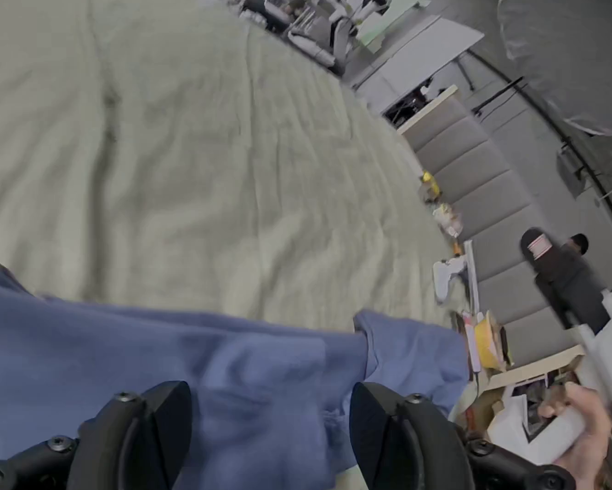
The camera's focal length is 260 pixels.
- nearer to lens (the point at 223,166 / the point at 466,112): the point at 223,166
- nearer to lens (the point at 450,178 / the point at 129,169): the point at 129,169
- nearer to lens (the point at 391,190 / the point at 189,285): the point at 189,285
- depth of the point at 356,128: 64 cm
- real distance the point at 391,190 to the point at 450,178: 57 cm
